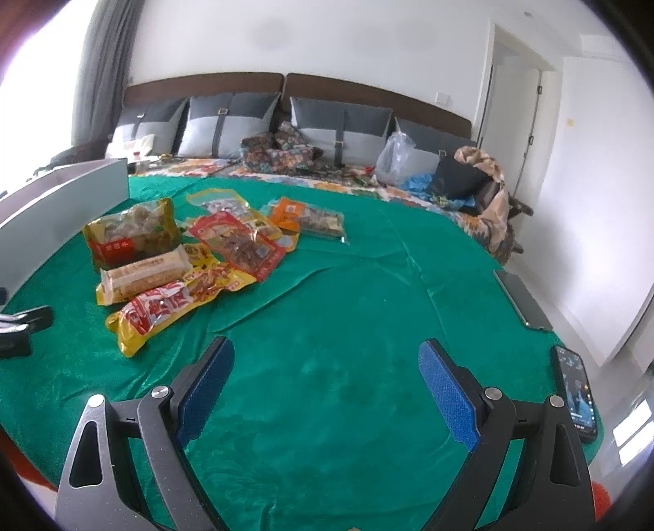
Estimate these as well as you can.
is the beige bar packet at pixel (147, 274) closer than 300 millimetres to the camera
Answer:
Yes
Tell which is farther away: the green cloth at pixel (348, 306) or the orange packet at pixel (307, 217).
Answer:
The orange packet
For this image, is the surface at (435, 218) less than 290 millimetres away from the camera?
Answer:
No
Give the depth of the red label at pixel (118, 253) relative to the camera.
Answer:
Approximately 222 millimetres
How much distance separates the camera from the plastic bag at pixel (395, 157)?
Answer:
Approximately 1283 millimetres
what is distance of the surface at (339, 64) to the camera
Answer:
Approximately 1232 millimetres
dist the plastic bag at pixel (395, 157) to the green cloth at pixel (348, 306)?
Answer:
Approximately 1264 millimetres
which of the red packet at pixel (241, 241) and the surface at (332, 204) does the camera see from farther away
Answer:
The surface at (332, 204)
